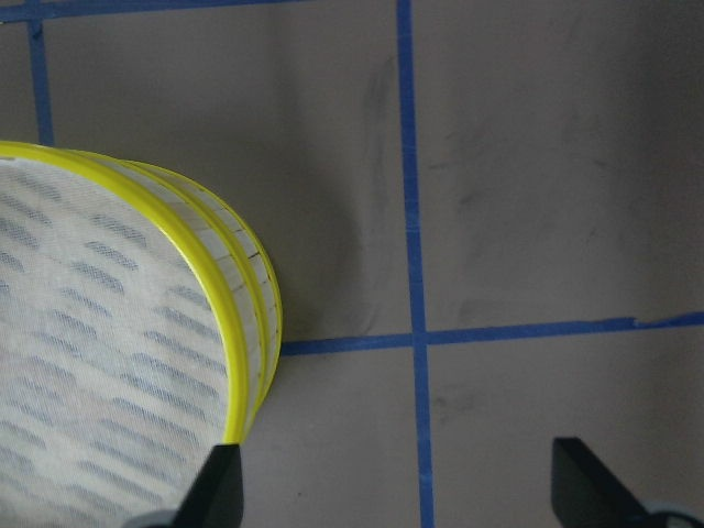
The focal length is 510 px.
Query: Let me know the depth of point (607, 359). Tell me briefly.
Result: About 0.36 m.
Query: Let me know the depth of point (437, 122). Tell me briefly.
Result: About 0.34 m.
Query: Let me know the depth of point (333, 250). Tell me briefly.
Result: About 0.35 m.
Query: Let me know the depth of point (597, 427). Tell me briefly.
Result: About 0.37 m.
